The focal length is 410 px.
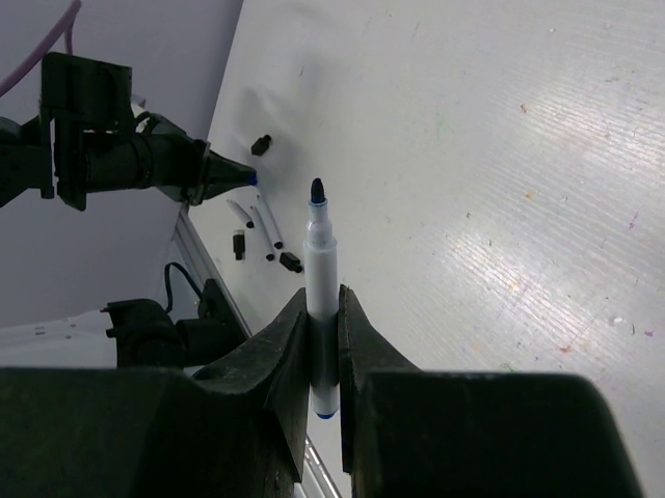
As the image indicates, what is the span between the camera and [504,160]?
0.27 meters

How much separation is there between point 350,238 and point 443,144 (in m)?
0.12

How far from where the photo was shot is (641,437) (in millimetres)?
202

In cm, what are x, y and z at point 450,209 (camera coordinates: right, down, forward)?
(8.0, -2.8, 29.6)

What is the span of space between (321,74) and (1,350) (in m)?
0.42

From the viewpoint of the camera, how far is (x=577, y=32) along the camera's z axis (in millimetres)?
233

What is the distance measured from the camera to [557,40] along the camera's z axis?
0.24m

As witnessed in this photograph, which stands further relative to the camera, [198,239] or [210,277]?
[198,239]

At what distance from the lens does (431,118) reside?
31.2 cm

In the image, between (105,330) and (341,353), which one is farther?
(105,330)

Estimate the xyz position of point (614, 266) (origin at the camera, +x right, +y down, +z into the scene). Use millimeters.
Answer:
(145, 10, 214)

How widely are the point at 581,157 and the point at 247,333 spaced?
426mm

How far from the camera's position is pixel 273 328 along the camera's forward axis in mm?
104

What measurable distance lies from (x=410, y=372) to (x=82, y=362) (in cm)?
49.5

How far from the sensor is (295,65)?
46.6cm

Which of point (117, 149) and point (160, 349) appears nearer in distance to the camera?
point (117, 149)

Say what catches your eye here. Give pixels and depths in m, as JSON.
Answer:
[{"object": "blue-tipped pen", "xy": [321, 272], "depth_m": 0.109}]

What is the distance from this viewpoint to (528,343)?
0.25m
